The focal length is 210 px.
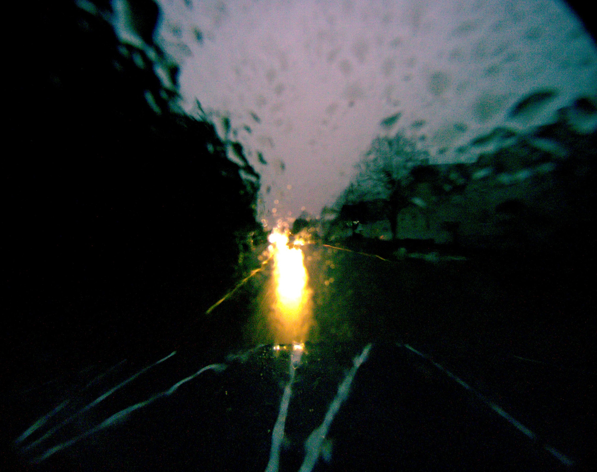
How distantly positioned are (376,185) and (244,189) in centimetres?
1501

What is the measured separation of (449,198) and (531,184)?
35.4 feet

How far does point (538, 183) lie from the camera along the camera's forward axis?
13.4 meters

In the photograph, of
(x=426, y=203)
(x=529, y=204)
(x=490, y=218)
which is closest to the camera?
(x=529, y=204)

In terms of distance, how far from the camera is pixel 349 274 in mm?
8662

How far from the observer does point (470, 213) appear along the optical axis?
18.8 metres

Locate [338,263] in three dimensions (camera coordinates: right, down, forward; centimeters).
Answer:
(223, 144, 1219)

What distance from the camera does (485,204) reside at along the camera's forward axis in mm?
17195

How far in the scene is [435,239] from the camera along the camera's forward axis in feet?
71.5

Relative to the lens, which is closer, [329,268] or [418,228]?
[329,268]

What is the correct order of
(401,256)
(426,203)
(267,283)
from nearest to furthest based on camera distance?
1. (267,283)
2. (401,256)
3. (426,203)

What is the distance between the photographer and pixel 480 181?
17.7 m

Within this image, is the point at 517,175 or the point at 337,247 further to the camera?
the point at 337,247

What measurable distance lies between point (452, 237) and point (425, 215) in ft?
13.2

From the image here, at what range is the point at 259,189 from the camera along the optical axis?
1602 cm

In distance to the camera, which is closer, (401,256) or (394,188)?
(401,256)

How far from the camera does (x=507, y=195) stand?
1541cm

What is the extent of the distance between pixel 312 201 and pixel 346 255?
95.9 ft

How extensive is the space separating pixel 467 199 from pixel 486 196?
184 centimetres

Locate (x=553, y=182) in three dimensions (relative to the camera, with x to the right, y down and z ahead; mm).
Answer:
(15308, -3377, 12657)

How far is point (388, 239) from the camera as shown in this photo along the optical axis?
29.8 m

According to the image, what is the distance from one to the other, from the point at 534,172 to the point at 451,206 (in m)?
11.0

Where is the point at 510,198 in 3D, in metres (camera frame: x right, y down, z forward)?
(15.29, -2.88, 15.23)
